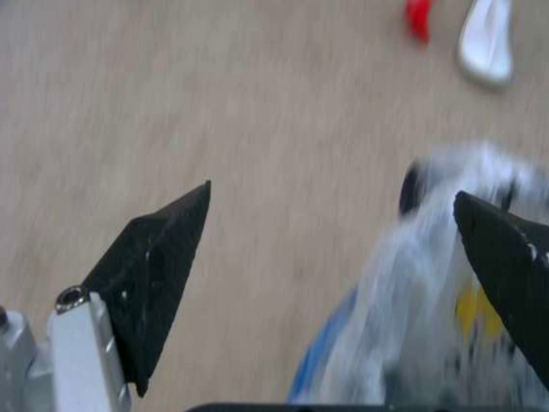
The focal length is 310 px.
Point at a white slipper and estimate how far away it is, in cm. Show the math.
Position in the image: (485, 56)
Edge pixels: (460, 34), (508, 34)
Size in the image = 508 − 460 = 48 px
Real size ≈ 9.4 cm
Depth = focal length × real size / size in the image = 310 × 9.4 / 48 = 60.7 cm
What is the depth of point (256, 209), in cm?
46.0
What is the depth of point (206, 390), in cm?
36.3
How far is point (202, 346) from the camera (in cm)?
38.2
